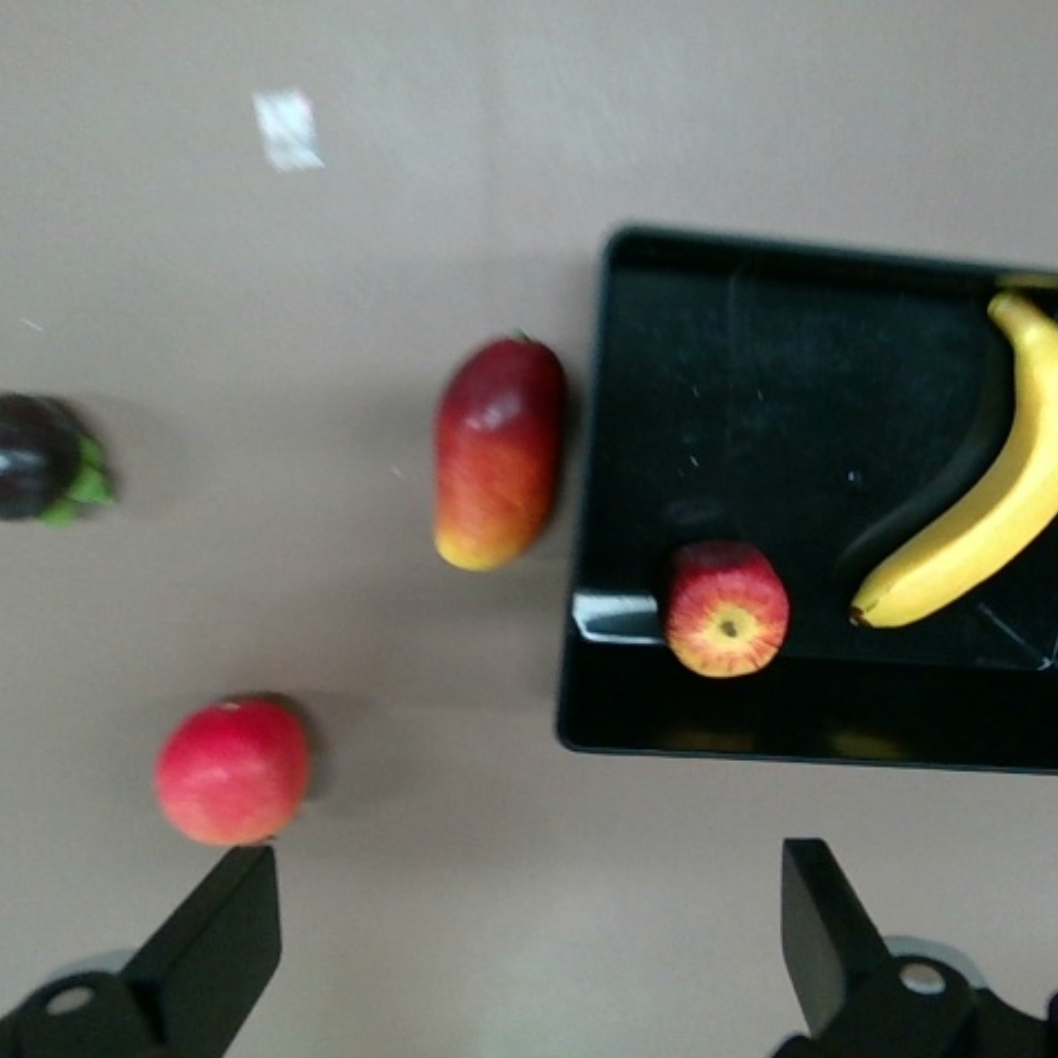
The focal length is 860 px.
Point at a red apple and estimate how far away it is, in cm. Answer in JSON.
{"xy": [726, 600], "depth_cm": 43.1}
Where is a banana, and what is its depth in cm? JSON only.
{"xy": [1030, 483], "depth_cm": 44.4}
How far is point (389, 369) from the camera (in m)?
0.44
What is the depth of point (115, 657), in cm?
48.9
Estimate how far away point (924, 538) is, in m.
0.47
